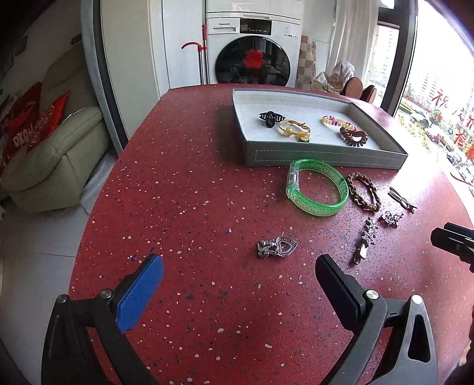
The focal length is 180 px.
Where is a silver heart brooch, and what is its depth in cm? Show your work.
Location: (277, 246)
Edge pixels: (277, 236), (278, 256)
Apparent size = sqrt((278 - 277)^2 + (256 - 236)^2) = 20 px
Real size: about 1.6 cm
Depth = focal length * real size / apparent size = 180 * 1.6 / 20 = 14.4 cm
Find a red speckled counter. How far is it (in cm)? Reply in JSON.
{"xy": [184, 184], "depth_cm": 19.7}
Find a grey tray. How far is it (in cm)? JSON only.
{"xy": [323, 155], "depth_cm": 20.2}
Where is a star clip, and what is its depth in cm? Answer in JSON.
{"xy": [366, 240], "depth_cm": 14.2}
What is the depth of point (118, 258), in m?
0.139
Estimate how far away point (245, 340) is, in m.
0.103
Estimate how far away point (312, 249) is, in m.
0.148
